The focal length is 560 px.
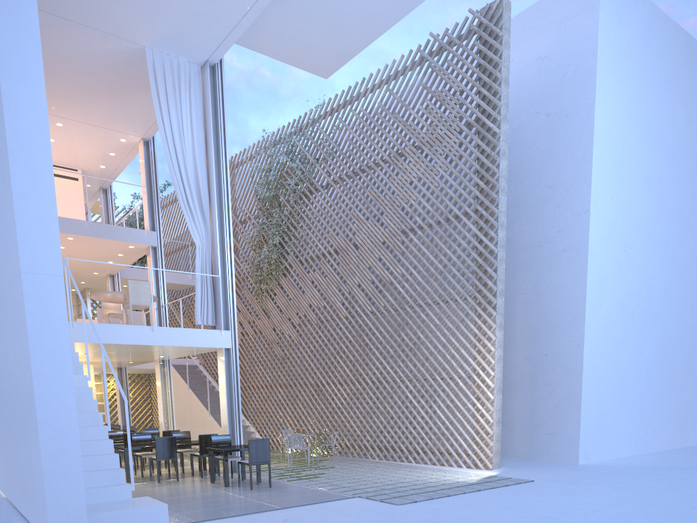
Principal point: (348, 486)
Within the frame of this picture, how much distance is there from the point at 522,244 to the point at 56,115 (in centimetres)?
514

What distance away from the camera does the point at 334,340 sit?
695 cm

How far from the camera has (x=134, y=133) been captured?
6.36 meters

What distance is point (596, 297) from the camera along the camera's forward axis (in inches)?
223

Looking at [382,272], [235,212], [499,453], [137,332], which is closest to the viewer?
[137,332]

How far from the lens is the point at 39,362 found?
9.32ft

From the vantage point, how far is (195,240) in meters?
5.23

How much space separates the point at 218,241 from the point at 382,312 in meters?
1.98

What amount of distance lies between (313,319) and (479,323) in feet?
8.13

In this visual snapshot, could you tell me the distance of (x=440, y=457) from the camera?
5.91 metres

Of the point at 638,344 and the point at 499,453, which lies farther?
the point at 638,344

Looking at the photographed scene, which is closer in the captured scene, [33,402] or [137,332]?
[33,402]

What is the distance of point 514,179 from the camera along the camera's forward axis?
605cm

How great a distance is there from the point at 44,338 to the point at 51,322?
0.29 feet

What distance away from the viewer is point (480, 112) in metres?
5.16

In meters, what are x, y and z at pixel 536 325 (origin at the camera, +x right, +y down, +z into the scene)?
(2.02, -1.74, 6.04)

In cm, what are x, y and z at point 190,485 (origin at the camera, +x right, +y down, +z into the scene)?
(-138, -1, 487)

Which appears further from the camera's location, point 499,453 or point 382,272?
point 382,272

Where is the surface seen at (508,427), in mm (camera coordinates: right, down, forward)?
(1847, -688, 6480)

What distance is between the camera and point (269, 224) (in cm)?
749

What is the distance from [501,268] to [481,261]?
8.3 inches

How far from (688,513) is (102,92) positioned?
6.39m

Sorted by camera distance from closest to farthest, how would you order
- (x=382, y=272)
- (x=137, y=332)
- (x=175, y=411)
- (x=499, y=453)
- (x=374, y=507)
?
(x=374, y=507), (x=137, y=332), (x=499, y=453), (x=382, y=272), (x=175, y=411)
